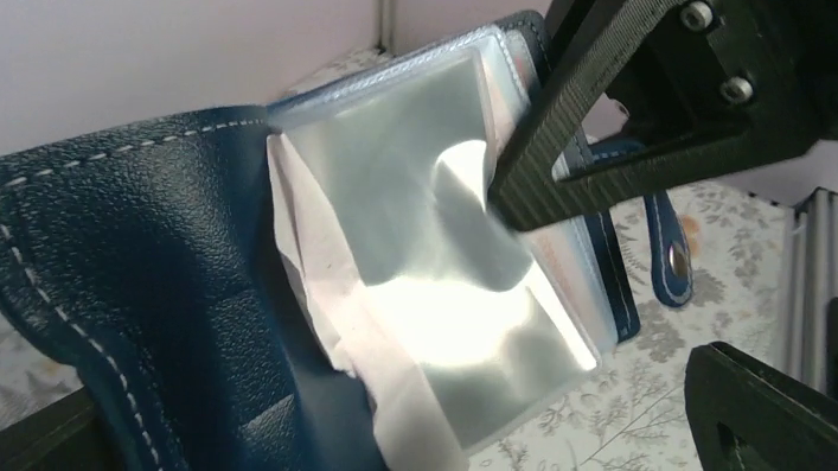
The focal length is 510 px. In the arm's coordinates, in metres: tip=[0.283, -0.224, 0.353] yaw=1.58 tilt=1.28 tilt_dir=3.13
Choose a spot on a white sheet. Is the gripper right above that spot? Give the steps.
White sheet: pixel (325, 281)
Spot straight below the gripper: (436, 448)
Offset right in the picture: about -0.026 m
Offset up in the picture: about 0.018 m
Picture right, in the arm's axes = (cos(yaw), sin(yaw)) = (cos(1.58), sin(1.58)) = (-0.009, 1.000)
Picture up, in the arm's axes = (-sin(yaw), cos(yaw)) = (-1.000, -0.009)
Move = offset right * picture right + offset up * picture up = -0.026 * (-0.009, 1.000) + 0.018 * (-1.000, -0.009) = (-0.018, -0.026) m
Target = tip + move = (0.283, -0.224) + (-0.018, -0.026) = (0.265, -0.250) m
Length of the move = sqrt((-0.018)^2 + (-0.026)^2) = 0.032 m
Lined up (within 0.02 m)? 0.032 >= 0.02, so no
